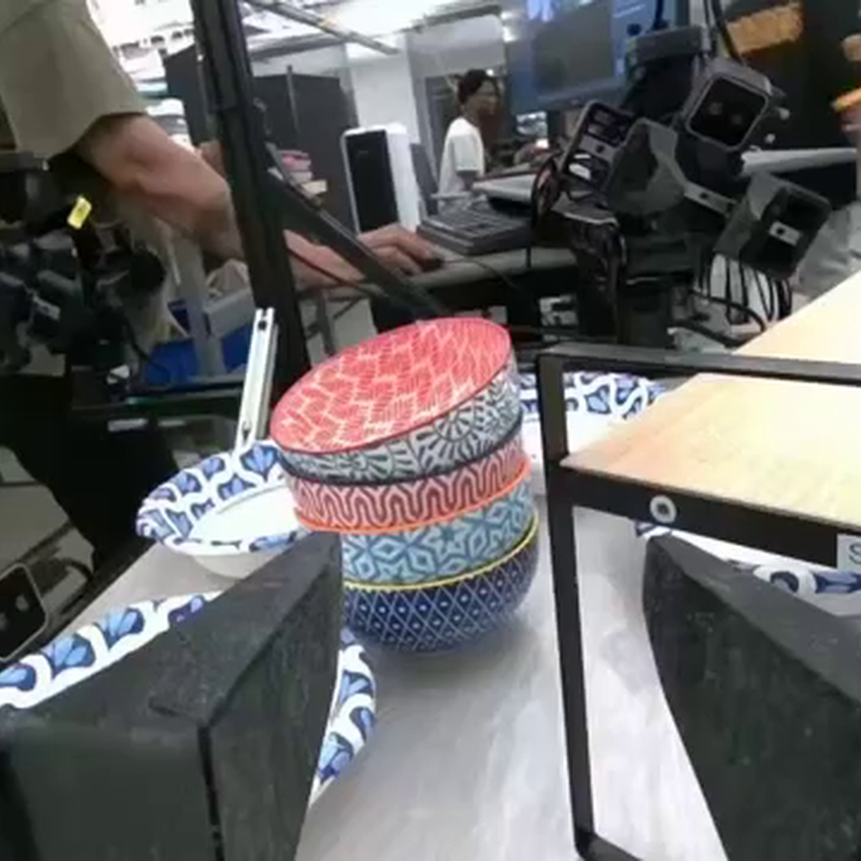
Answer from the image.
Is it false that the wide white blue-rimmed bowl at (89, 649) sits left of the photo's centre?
No.
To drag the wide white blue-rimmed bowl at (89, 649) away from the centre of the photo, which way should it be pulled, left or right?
Left.
